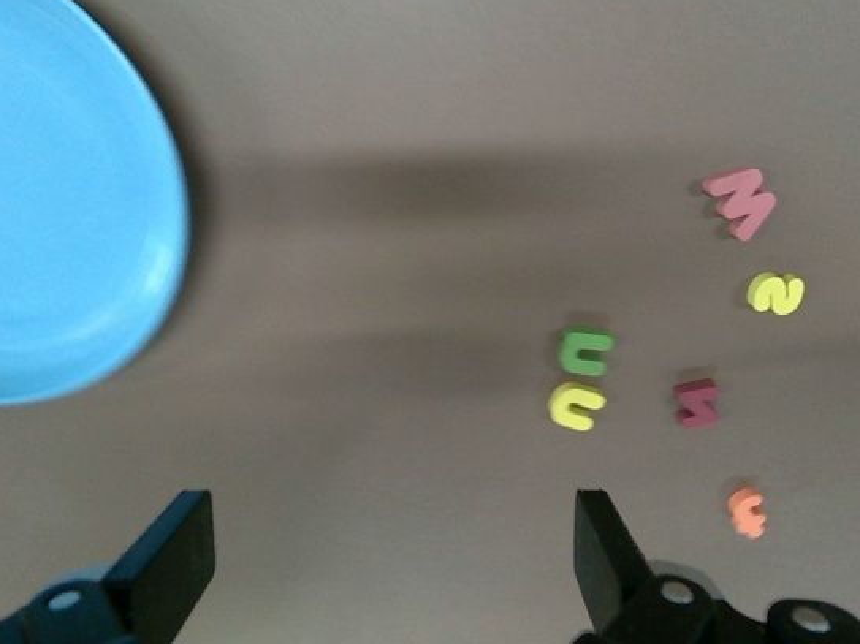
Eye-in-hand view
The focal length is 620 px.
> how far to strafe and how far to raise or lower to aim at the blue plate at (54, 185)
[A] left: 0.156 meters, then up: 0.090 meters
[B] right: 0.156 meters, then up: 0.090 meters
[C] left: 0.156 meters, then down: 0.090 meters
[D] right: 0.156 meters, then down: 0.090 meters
A
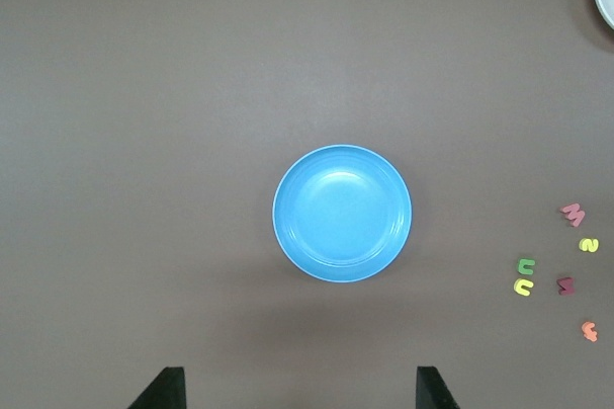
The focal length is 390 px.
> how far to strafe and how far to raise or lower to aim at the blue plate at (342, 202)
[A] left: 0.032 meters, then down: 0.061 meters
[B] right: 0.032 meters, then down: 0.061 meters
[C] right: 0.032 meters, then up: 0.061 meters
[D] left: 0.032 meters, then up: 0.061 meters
C
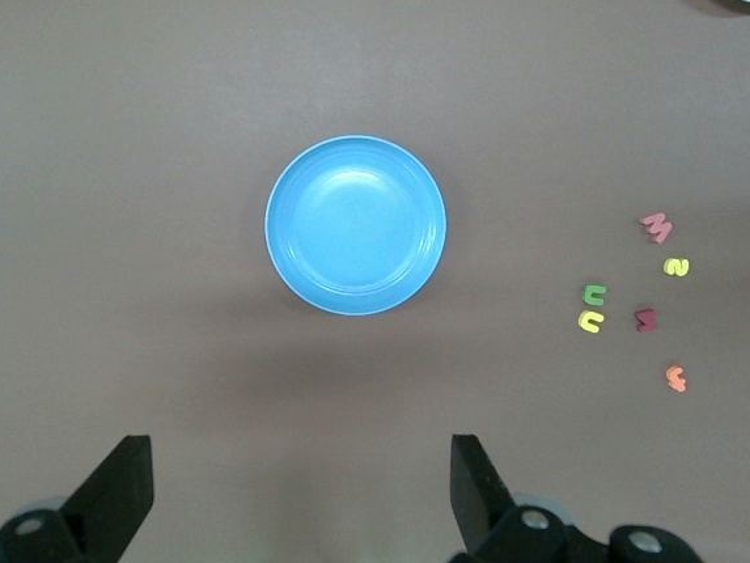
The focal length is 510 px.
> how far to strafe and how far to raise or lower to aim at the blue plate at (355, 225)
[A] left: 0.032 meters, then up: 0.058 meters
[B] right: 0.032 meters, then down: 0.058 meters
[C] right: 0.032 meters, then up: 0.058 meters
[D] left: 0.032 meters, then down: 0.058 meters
C
